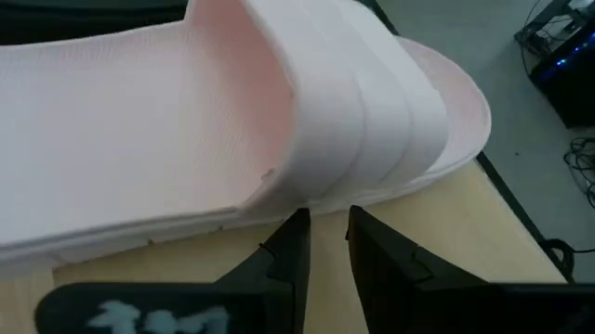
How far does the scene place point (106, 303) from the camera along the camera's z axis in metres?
0.035

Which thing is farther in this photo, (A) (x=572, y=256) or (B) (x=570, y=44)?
(B) (x=570, y=44)

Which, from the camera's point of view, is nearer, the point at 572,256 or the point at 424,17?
the point at 572,256

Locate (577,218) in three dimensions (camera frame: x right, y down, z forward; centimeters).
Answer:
(141.3, 25.2, 151.1)

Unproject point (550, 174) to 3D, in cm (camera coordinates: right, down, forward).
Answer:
(136.5, 3.3, 161.5)

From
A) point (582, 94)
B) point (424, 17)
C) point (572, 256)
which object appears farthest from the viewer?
point (424, 17)

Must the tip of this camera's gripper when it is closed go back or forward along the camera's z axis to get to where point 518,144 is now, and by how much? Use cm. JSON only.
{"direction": "forward", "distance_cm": 156.4}

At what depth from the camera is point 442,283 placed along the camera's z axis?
5.7 cm

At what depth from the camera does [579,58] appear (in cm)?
174.7

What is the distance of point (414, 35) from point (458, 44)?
0.333 m

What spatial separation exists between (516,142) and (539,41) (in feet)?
3.555

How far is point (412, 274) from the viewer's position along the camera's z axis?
0.199 ft

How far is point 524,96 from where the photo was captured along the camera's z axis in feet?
6.187

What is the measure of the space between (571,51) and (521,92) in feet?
1.042

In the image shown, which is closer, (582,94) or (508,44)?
(582,94)

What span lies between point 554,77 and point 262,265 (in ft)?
8.189

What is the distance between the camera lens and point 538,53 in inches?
84.45

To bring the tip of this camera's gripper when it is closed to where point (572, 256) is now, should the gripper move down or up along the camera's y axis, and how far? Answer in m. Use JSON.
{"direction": "down", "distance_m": 0.392}

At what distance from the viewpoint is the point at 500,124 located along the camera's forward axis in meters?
1.716

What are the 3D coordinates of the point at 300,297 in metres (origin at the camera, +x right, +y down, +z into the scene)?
(0.000, 0.031, 0.072)

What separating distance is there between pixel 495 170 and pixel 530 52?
4.053ft

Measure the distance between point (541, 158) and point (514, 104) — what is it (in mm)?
378

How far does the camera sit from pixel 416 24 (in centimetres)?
200.1

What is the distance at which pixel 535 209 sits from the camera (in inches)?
58.28

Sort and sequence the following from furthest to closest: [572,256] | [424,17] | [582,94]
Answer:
1. [424,17]
2. [582,94]
3. [572,256]

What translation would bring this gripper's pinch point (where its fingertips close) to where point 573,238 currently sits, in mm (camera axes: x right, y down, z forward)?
(1318, 321, 1336)

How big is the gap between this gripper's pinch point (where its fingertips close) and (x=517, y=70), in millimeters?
2488
